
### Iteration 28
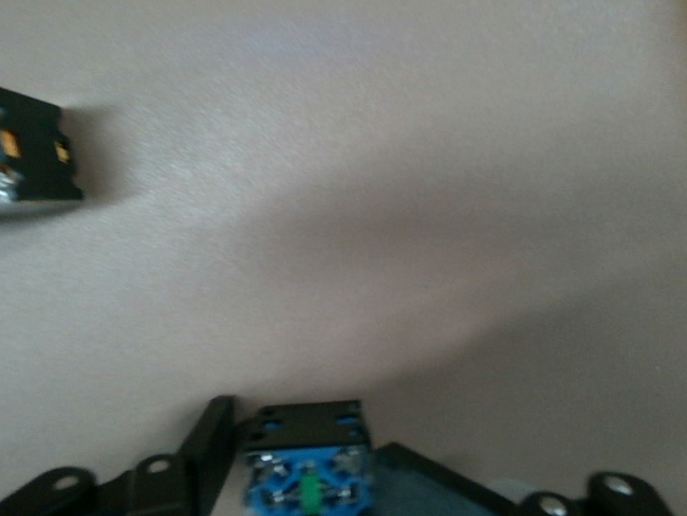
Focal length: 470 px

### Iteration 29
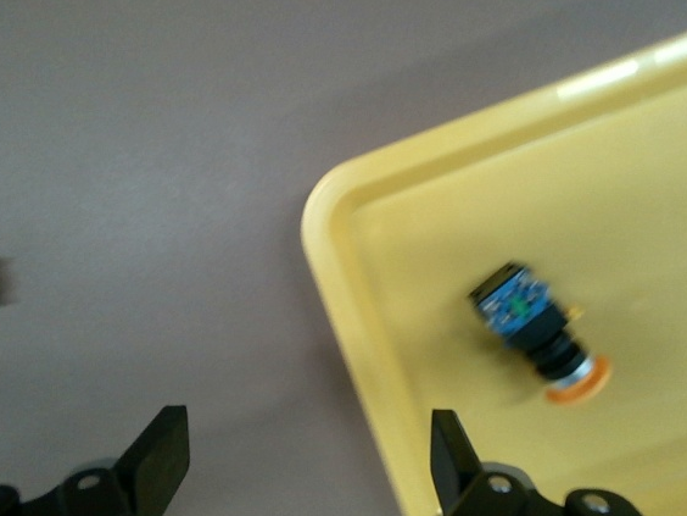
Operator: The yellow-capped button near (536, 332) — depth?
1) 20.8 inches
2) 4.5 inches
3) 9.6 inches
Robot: 3
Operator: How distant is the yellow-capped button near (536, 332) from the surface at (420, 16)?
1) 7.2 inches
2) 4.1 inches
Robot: 1
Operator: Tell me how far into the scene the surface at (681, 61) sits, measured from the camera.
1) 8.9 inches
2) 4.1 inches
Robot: 1
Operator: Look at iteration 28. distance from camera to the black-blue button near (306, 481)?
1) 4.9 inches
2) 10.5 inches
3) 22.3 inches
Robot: 1
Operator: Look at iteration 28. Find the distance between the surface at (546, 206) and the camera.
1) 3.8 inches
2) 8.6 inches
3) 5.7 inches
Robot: 3
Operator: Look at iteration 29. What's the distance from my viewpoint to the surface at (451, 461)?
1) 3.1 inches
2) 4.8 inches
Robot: 2
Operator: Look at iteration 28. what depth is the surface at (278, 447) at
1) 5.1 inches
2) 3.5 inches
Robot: 1
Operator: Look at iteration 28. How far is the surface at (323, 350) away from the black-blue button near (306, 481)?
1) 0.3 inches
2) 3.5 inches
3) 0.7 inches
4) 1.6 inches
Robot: 4
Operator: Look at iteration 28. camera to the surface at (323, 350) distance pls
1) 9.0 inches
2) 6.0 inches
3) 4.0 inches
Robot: 2
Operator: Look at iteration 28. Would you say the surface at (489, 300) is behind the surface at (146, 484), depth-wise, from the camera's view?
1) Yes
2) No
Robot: 1
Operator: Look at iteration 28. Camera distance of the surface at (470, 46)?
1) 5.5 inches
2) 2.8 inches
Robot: 1
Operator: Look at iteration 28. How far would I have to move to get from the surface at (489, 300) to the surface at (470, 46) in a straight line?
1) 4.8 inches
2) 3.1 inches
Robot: 2
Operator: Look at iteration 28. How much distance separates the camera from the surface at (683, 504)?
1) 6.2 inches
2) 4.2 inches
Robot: 1
